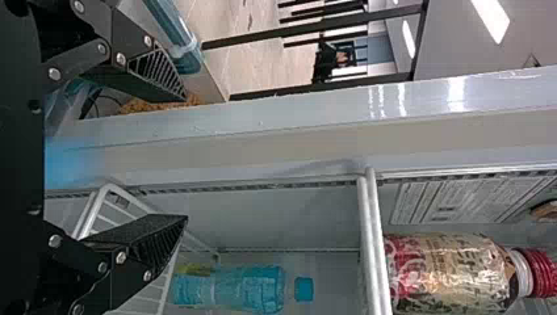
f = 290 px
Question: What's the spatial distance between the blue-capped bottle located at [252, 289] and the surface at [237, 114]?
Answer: 0.246 m

